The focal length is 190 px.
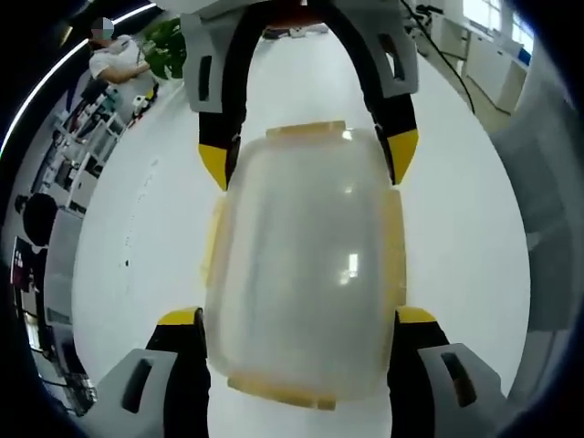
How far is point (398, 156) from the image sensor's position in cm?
10.5

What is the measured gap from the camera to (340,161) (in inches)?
7.22

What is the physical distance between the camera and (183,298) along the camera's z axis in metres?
0.18

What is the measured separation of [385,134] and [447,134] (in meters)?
0.18

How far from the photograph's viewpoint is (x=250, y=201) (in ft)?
0.62

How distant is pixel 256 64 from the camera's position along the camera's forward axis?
0.38 meters

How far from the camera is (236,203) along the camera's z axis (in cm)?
19.3

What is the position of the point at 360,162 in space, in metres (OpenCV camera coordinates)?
(0.064, -0.057, 0.180)

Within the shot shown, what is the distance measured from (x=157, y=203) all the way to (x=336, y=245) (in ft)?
0.93

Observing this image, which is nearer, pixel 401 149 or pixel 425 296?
pixel 401 149

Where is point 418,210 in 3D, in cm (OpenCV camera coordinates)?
(11.8, -1.0, 16.1)

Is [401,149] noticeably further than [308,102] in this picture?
No

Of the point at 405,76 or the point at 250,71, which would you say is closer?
the point at 405,76

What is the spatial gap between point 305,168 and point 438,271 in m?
0.16

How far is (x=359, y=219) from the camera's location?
158 mm

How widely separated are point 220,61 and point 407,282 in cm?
20.2

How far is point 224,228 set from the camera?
0.19 meters

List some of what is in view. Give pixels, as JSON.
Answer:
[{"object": "white table", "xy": [465, 228]}, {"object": "green plant", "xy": [167, 50]}, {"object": "clear plastic food container", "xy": [301, 265]}]
